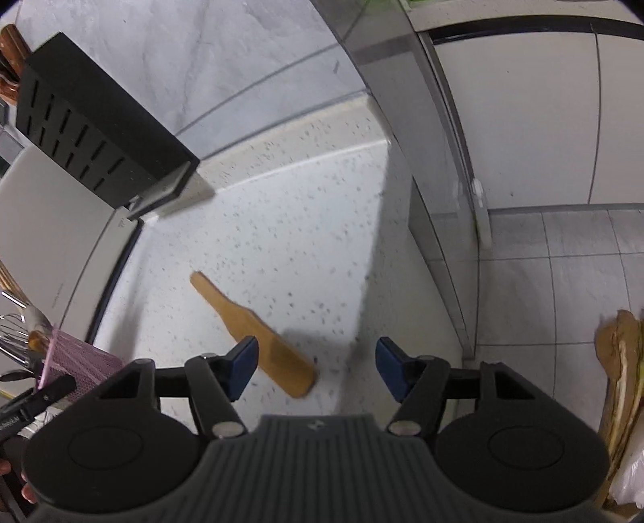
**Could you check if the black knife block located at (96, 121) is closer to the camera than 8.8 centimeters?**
nope

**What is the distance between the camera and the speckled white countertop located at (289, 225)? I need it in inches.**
About 9.2 inches.

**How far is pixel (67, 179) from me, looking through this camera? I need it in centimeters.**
Its depth is about 34.0 centimeters.

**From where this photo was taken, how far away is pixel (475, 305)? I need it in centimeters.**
Close to 81.4 centimeters.

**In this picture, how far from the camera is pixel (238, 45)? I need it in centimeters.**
Maybe 18.0 centimeters.

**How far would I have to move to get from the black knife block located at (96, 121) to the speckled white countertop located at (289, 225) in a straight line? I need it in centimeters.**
That's roughly 22.5 centimeters.

